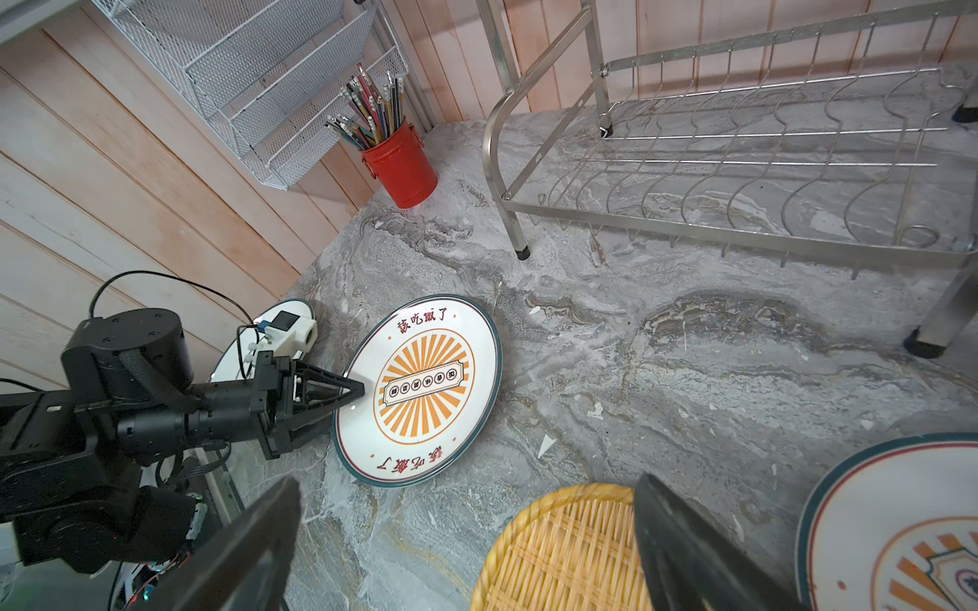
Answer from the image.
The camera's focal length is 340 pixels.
left or right to line up w/ the orange sunburst? Tell me briefly.
Answer: Left for the orange sunburst.
